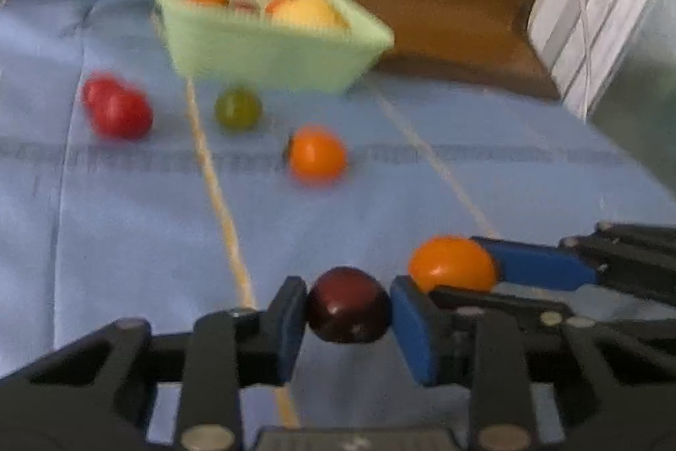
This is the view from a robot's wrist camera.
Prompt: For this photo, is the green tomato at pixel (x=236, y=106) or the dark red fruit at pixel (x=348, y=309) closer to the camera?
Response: the dark red fruit

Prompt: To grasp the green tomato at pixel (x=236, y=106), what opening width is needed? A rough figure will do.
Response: around 3 cm

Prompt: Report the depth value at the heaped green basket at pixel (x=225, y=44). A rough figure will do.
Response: around 30 cm

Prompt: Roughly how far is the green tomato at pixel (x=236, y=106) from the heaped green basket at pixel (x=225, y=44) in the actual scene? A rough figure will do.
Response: around 6 cm

